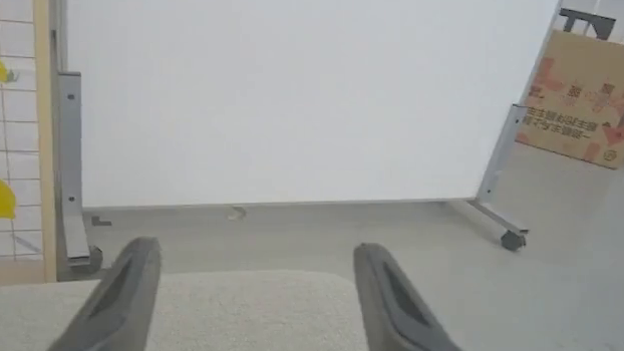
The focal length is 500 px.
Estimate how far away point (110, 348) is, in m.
0.084
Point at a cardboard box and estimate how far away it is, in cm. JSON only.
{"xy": [598, 81], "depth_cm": 197.9}
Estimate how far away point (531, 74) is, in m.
1.285
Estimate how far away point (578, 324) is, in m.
1.086
